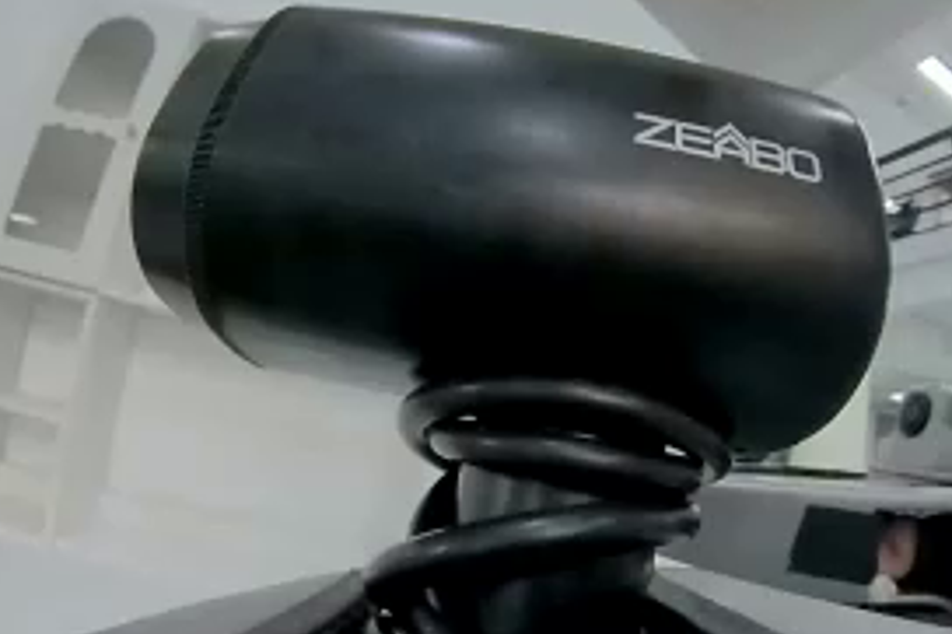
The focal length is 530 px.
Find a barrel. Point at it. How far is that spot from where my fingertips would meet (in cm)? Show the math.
Where the fingertips would meet: at (525, 558), depth: about 11.0 cm
Barrel: at (509, 222), depth: about 8.4 cm
Forward = object depth - fingertip depth = 8.4 - 11.0 = -2.6 cm
Right of the fingertips: about -0.5 cm
Down from the fingertips: about -6.8 cm
Straight-line distance = sqrt(forward^2 + right^2 + down^2) = sqrt((-2.6)^2 + (-0.5)^2 + (-6.8)^2) = 7.3 cm
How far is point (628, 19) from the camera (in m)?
1.70
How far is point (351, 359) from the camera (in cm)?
9.8
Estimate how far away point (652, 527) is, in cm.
8.8
